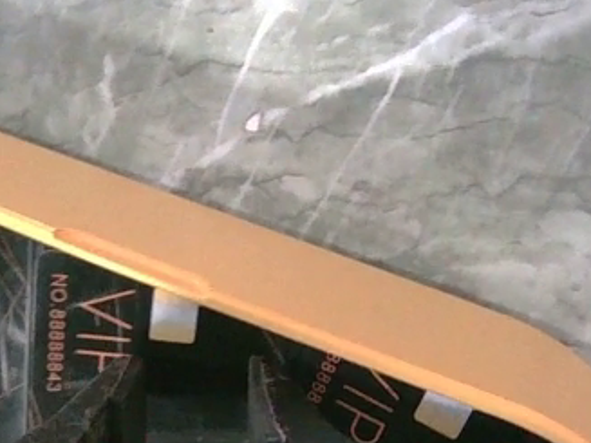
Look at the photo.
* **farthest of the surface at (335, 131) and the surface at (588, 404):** surface at (335, 131)
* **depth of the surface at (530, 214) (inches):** 5.6
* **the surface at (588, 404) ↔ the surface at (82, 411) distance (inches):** 3.0
